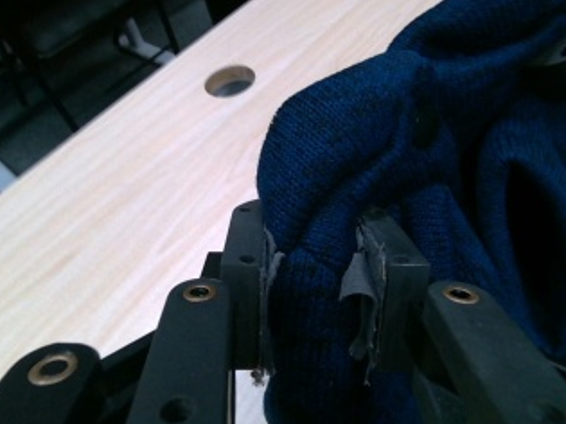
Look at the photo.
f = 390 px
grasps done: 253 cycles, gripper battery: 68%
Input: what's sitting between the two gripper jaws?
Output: A fold of dark blue knitted fabric is between the jaws.
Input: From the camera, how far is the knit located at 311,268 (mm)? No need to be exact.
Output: 84 millimeters
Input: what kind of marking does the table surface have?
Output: It has a pale wood grain pattern with fine streaks.
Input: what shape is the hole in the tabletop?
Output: round
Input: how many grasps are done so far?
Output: 253 cycles
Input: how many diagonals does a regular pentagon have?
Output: A regular pentagon has five diagonals.
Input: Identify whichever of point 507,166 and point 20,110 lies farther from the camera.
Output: point 20,110
